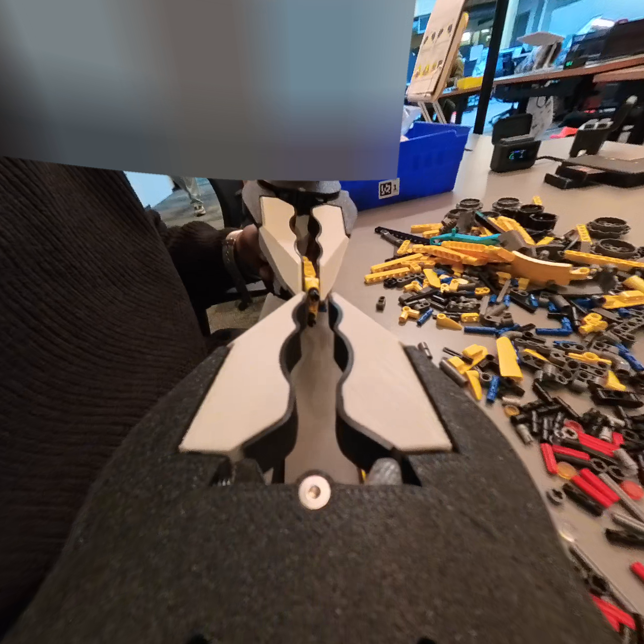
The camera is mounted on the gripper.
Ranking the spot at pixel (533, 3) and the spot at pixel (363, 387) by depth, the farther comes out as the spot at pixel (533, 3).
Checking the spot at pixel (138, 191) against the spot at pixel (391, 433), the one with less depth is the spot at pixel (391, 433).
The range from the camera to the spot at pixel (220, 287) is 364 millimeters.
The spot at pixel (443, 463) appears at a camera distance of 61 millimeters.
The range from the camera to the spot at pixel (491, 5) is 4362 millimeters.
The spot at pixel (391, 433) and the spot at pixel (443, 463) are 13 millimeters apart.
